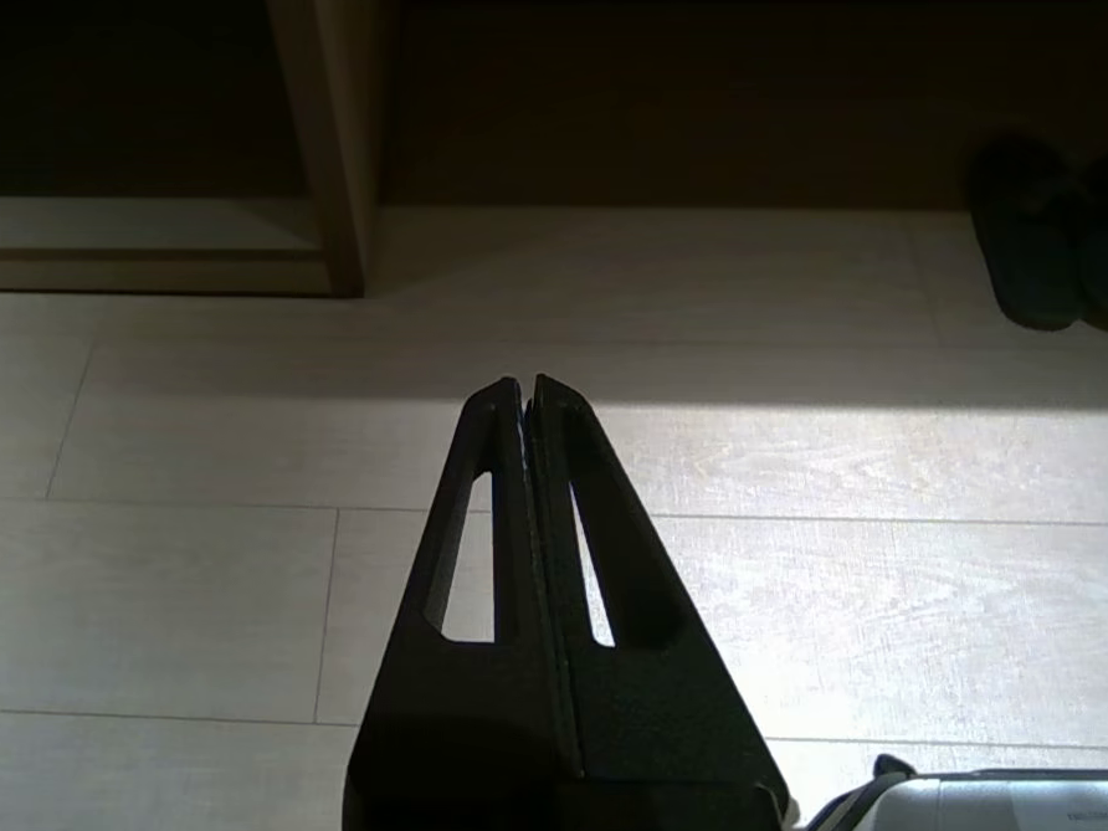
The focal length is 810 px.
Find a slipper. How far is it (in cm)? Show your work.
Pixel: (1022, 189)
Opposite edges: (982, 246), (1077, 221)
Apparent size = sqrt((1077 - 982)**2 + (246 - 221)**2) = 98 px
True size ~ 10.1 cm
Distance from the camera = focal length * true size / apparent size = 810 * 10.1 / 98 = 83.5 cm
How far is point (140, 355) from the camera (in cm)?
86.0
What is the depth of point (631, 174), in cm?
95.7
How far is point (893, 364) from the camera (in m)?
0.83
